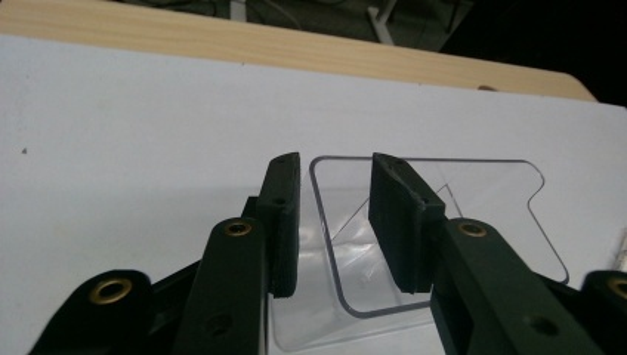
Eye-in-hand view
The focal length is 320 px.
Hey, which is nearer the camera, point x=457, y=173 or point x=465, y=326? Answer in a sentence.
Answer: Comparing how far point x=457, y=173 and point x=465, y=326 are from the camera, the nearer is point x=465, y=326.
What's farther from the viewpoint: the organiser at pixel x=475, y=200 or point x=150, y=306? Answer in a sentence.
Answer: As for the organiser at pixel x=475, y=200 and point x=150, y=306, the farther away is the organiser at pixel x=475, y=200.
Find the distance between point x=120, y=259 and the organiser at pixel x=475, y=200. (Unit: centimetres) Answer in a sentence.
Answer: A straight line from point x=120, y=259 to the organiser at pixel x=475, y=200 would be 28.0 cm long.
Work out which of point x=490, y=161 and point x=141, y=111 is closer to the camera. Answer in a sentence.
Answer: Measured from the camera, the closer of point x=490, y=161 and point x=141, y=111 is point x=141, y=111.
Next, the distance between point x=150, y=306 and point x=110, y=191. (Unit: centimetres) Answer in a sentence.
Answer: The distance separating point x=150, y=306 and point x=110, y=191 is roughly 17.0 cm.
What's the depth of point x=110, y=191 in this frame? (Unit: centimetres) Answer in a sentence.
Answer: The camera is separated from point x=110, y=191 by 19.9 cm.
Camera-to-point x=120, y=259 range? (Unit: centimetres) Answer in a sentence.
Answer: In this image, the depth of point x=120, y=259 is roughly 18.1 cm.
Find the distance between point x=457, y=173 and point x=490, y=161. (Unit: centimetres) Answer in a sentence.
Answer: The segment joining point x=457, y=173 and point x=490, y=161 has a length of 5.4 cm.
